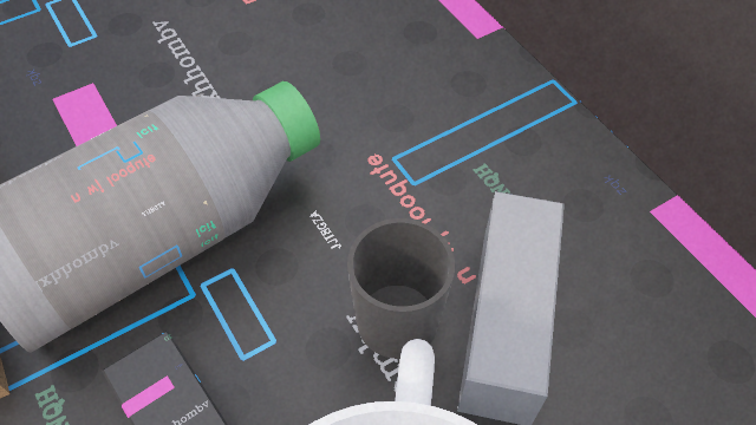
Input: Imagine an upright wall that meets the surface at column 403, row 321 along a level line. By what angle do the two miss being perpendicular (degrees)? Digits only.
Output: 87
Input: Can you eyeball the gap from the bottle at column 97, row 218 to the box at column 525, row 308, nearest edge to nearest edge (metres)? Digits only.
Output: 0.073
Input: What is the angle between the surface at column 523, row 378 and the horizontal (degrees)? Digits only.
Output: 0
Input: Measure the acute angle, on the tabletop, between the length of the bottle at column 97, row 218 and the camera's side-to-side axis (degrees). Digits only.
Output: 37
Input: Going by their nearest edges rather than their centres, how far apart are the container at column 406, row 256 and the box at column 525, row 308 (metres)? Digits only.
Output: 0.010
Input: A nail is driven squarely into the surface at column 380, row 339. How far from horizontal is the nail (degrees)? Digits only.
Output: 3
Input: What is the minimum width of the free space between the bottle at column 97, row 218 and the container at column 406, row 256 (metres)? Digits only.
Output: 0.046
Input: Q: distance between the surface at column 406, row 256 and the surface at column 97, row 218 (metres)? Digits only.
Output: 0.108
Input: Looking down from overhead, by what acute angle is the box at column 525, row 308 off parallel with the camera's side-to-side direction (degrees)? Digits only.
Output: 78
